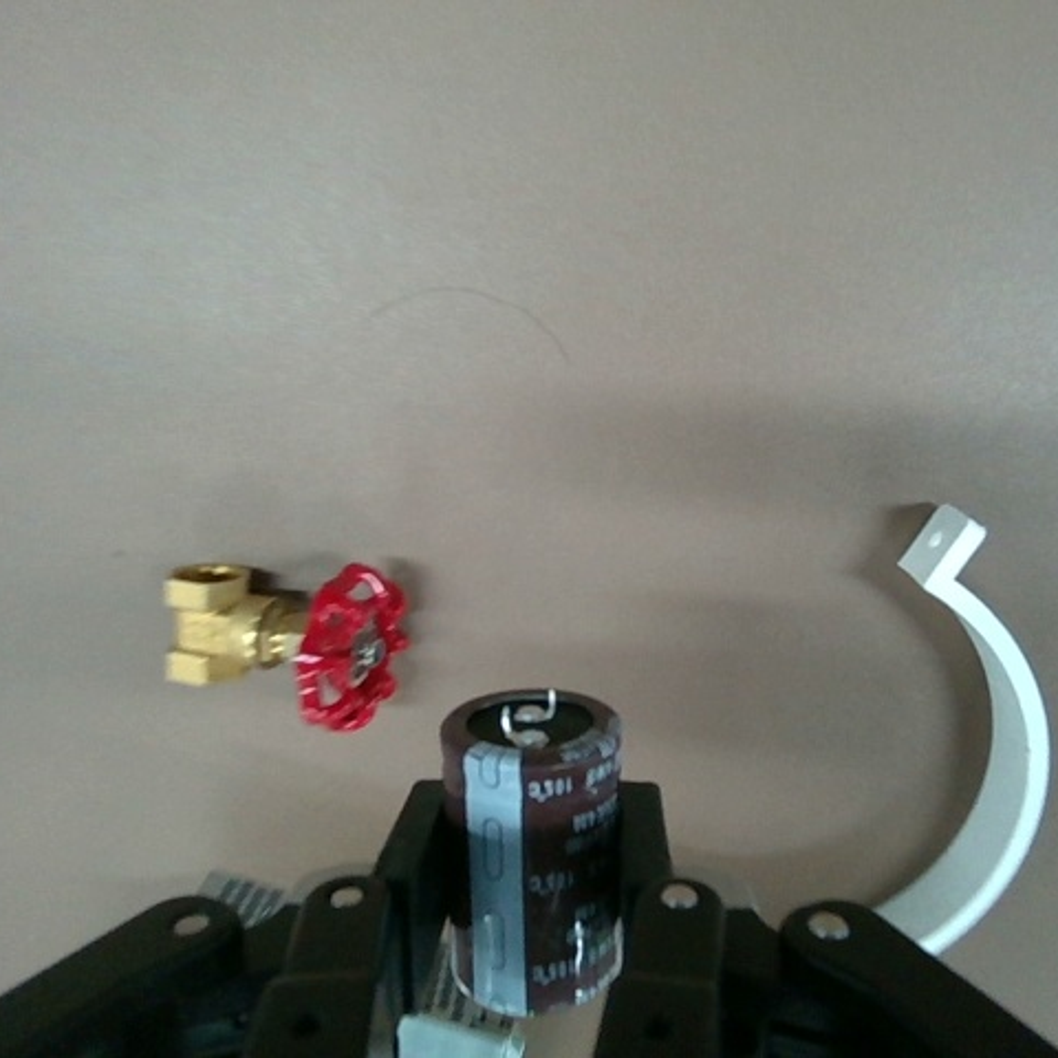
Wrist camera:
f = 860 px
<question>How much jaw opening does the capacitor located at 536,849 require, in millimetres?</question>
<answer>For the capacitor located at 536,849, the width is 24 mm.</answer>
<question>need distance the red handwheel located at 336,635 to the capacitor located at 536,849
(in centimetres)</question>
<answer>Taking depth into account, the red handwheel located at 336,635 and the capacitor located at 536,849 are 13.7 cm apart.</answer>
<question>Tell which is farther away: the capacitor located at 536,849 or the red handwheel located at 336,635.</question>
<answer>Checking the capacitor located at 536,849 against the red handwheel located at 336,635, the farther from the camera turns out to be the red handwheel.</answer>
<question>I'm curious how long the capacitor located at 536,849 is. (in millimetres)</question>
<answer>Tip to tip, the capacitor located at 536,849 measures about 51 mm.</answer>
